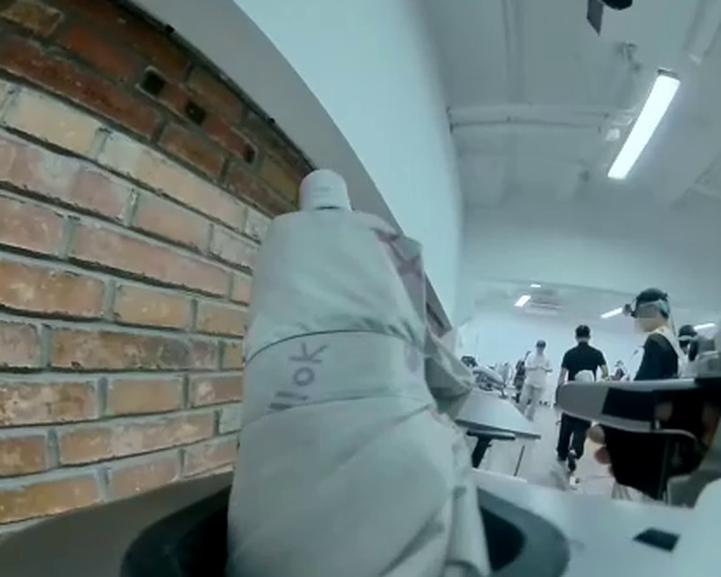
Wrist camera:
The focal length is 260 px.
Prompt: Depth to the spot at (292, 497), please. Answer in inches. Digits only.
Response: 1.8

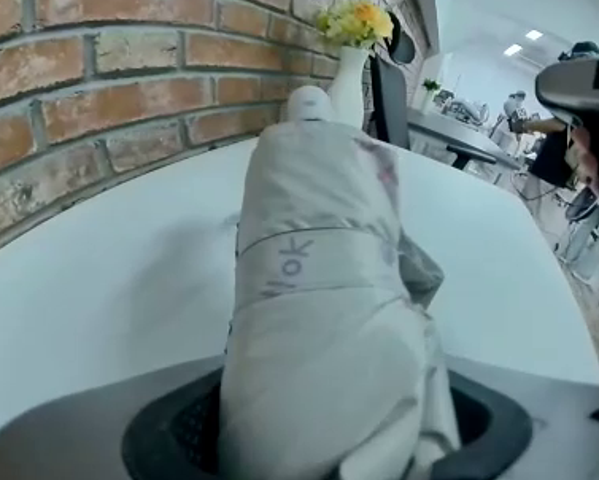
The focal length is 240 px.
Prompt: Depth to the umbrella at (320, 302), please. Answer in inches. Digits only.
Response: 2.6

